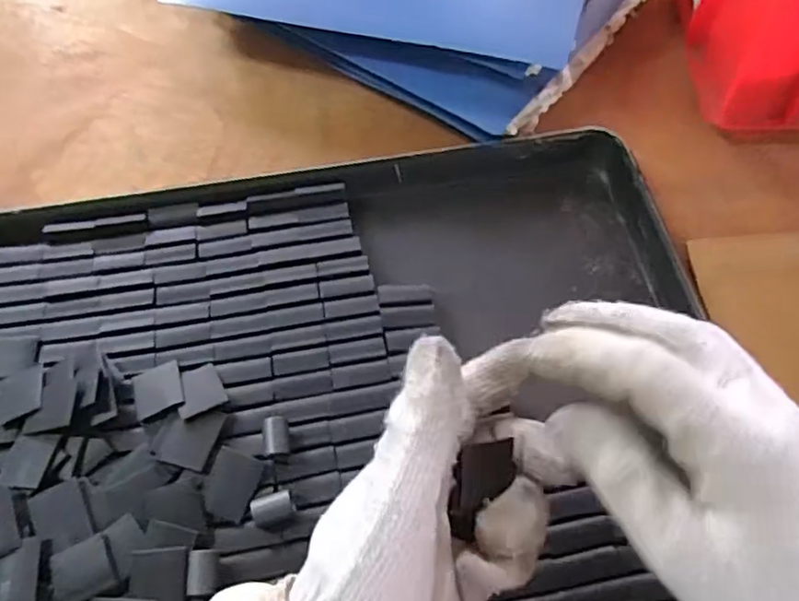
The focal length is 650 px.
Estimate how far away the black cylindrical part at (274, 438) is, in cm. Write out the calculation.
Opposite edges: (276, 415), (276, 456)
True size ~ 2.2 cm
Size in pixels = 456 - 415 = 41 px
Depth = focal length * true size / size in pixels = 650 * 2.2 / 41 = 34.9 cm
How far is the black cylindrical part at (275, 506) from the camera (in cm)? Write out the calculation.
Opposite edges: (251, 518), (294, 503)
True size ~ 2.3 cm
Size in pixels = sqrt((294 - 251)**2 + (518 - 503)**2) = 46 px
Depth = focal length * true size / size in pixels = 650 * 2.3 / 46 = 32.5 cm
